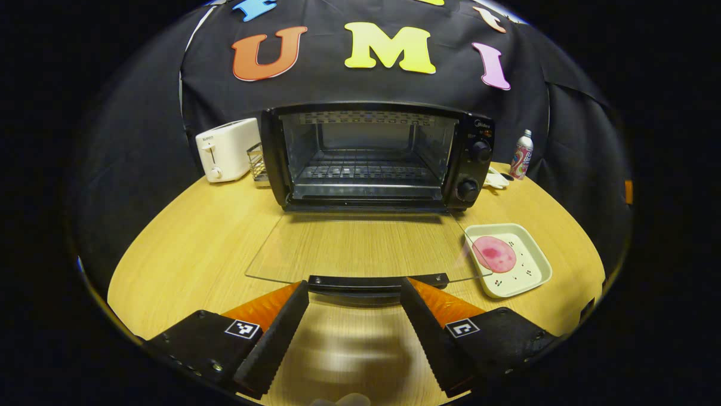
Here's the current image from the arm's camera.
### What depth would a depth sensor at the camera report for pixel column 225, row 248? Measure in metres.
0.219 m

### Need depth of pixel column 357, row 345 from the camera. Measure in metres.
0.127 m

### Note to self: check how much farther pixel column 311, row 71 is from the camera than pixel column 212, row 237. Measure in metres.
0.239 m

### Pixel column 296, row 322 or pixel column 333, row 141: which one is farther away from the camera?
pixel column 333, row 141

